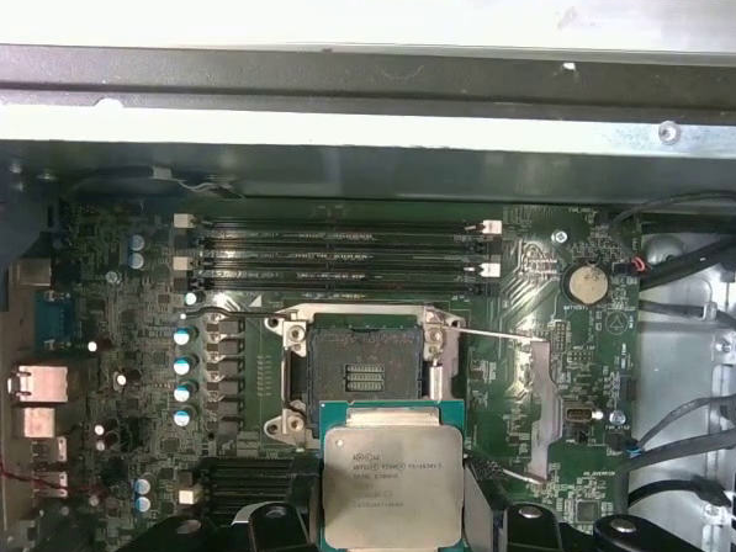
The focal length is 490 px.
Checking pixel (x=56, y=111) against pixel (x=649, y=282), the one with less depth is pixel (x=56, y=111).
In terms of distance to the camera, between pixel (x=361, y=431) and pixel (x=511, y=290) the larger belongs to pixel (x=511, y=290).
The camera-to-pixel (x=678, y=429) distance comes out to 0.272m.
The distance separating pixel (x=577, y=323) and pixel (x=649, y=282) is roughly 0.049m.
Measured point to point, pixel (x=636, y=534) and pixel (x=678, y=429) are 0.214m apart.
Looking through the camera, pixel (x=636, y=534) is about 0.098m away.
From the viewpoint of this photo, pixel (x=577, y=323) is 0.257m away.
